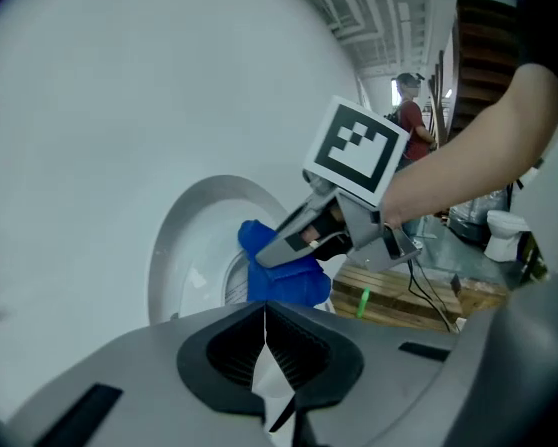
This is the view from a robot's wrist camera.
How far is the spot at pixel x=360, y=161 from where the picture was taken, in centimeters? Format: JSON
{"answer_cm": 9.5}
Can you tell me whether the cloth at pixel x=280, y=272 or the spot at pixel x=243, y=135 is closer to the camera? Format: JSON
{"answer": "cloth at pixel x=280, y=272"}
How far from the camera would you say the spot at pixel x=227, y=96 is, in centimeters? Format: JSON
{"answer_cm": 29.1}
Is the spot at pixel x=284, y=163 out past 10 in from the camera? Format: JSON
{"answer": true}
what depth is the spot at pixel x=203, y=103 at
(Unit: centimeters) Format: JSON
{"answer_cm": 25.1}
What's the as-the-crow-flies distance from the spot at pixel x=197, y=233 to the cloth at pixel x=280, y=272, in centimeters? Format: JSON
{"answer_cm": 14.5}
